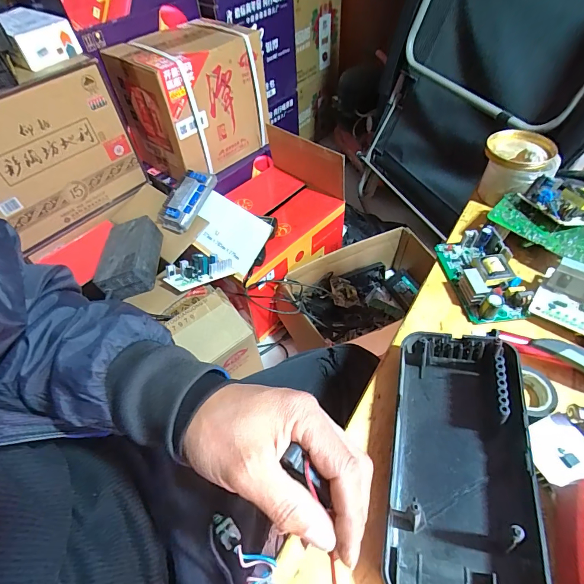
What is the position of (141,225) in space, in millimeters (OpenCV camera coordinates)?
(-353, -155, 823)

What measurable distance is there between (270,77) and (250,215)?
626mm

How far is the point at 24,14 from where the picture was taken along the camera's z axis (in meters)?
0.750

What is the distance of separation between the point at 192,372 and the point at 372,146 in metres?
1.087

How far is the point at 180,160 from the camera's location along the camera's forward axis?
2.960 ft

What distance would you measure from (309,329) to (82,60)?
80.0 centimetres

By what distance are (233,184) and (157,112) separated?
0.278 meters

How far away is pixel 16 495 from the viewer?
0.244 metres

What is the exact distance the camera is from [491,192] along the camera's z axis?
0.510 m

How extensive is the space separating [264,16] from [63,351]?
3.771 ft

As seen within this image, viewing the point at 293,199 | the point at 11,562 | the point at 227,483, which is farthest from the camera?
the point at 293,199

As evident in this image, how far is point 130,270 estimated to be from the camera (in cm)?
71.7

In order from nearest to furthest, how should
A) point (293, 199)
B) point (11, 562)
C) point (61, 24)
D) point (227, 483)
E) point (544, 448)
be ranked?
1. point (227, 483)
2. point (11, 562)
3. point (544, 448)
4. point (61, 24)
5. point (293, 199)

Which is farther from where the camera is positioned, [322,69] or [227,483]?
[322,69]

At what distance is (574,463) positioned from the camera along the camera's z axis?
28.7cm

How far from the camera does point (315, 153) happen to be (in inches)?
35.16

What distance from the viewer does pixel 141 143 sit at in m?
0.960

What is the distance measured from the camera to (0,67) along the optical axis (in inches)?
25.96

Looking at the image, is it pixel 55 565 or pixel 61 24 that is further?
pixel 61 24

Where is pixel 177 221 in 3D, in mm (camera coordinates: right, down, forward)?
(-279, -172, 854)

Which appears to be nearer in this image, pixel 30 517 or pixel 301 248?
pixel 30 517

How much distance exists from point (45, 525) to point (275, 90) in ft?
4.268

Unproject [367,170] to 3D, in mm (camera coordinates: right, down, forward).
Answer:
(255, -410, 1185)
